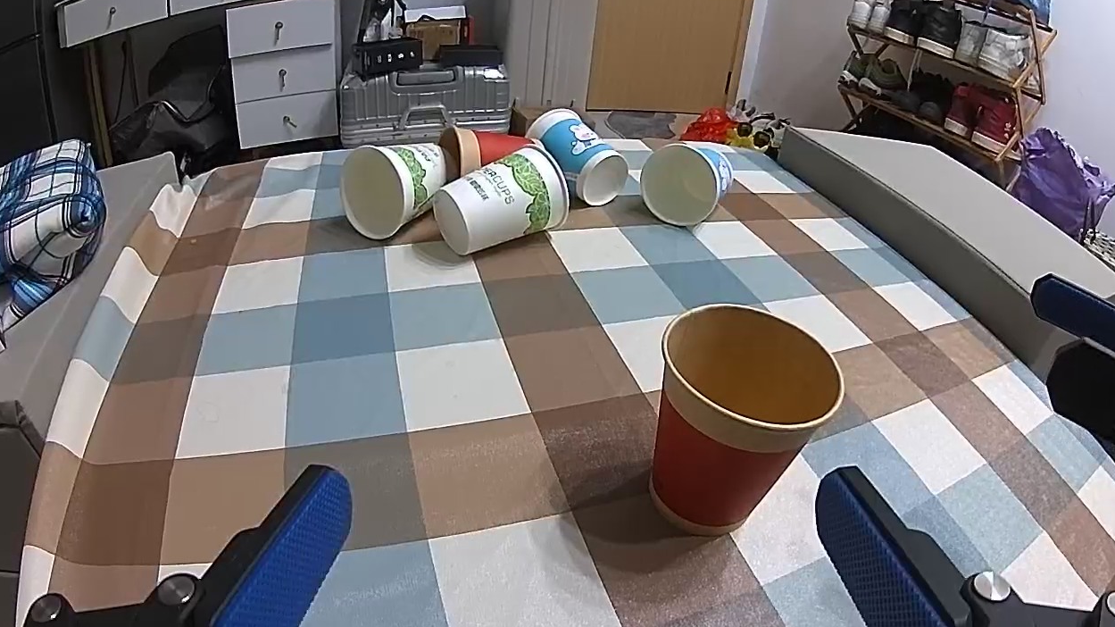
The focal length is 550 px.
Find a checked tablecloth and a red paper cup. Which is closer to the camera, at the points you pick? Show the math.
Checked tablecloth: pixel (405, 368), depth ≈ 29.0 cm
Red paper cup: pixel (731, 422), depth ≈ 17.3 cm
Comparison: 17.3 < 29.0
Closer: red paper cup
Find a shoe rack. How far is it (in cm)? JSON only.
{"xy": [950, 37], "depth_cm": 110.4}
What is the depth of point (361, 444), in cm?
24.3
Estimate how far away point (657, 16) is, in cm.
206.2
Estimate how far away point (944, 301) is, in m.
0.427
